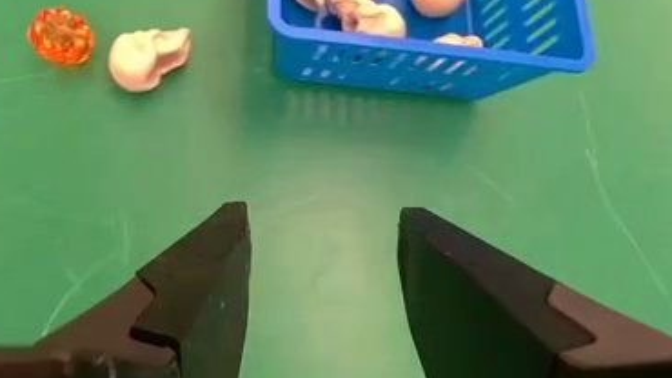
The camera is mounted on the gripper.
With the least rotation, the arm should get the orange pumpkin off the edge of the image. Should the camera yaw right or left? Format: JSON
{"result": "right"}

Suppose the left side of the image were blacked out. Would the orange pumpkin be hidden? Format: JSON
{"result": "yes"}

